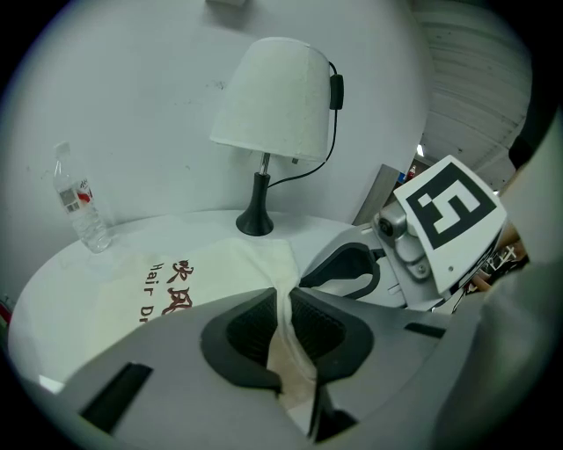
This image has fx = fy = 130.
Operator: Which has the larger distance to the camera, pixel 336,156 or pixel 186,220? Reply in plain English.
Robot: The farther one is pixel 336,156.
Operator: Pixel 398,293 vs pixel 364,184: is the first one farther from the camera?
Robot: No.
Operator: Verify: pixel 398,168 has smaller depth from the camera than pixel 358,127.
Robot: No.
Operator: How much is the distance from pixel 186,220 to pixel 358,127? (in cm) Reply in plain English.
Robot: Best guess: 70.9 cm.
